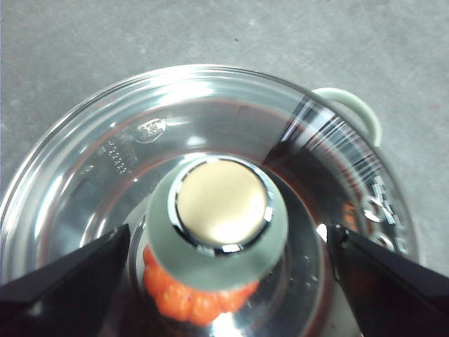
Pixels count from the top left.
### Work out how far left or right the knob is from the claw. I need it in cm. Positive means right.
-0.5

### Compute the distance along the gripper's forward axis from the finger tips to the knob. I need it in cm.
0.6

